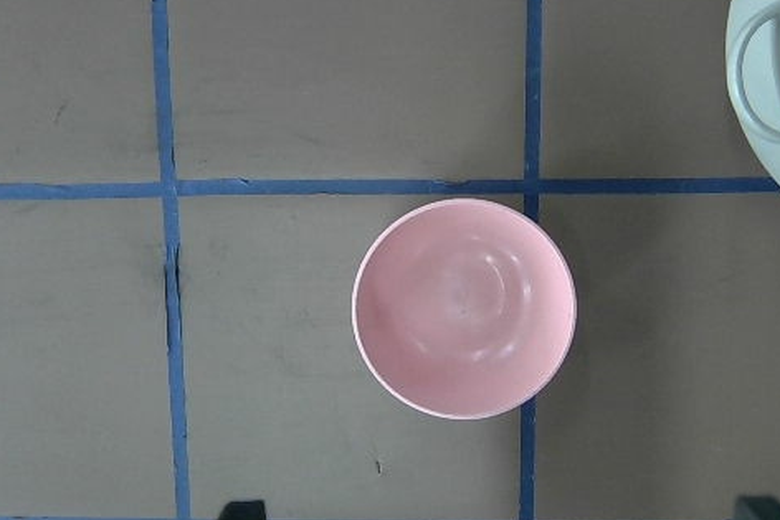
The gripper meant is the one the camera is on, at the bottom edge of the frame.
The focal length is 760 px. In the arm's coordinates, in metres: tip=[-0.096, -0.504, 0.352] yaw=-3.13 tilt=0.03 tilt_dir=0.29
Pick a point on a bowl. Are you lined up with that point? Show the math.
Bowl: at (461, 304)
Spot straight below the gripper: (470, 269)
Gap right in the picture ≈ -0.006 m
Gap up in the picture ≈ -0.024 m
Picture right, in the arm's axes = (cos(yaw), sin(yaw)) = (cos(-3.13), sin(-3.13)) = (-1.000, -0.012)
Picture up, in the arm's axes = (-sin(yaw), cos(yaw)) = (0.012, -1.000)
Move = gap right × picture right + gap up × picture up = -0.006 × (-1.000, -0.012) + (-0.024) × (0.012, -1.000) = (0.006, 0.024) m
Target = tip + move = (-0.096, -0.504) + (0.006, 0.024) = (-0.090, -0.480) m
Distance to move = √(0.006² + 0.024²) = 0.025 m
Lined up (within 0.02 m)? 0.025 ≥ 0.02, so no
